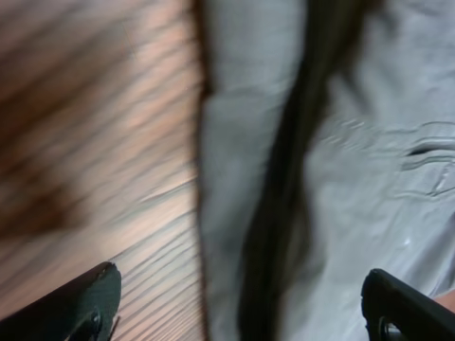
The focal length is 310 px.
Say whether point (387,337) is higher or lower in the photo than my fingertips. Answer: Point (387,337) is lower in the photo.
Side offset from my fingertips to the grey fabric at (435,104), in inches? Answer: Close to 4.4 inches right.
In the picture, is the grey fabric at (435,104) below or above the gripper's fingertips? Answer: In the picture, the grey fabric at (435,104) is above the gripper's fingertips.
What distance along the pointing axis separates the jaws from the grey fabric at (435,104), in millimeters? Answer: 106 millimeters in the pointing direction.
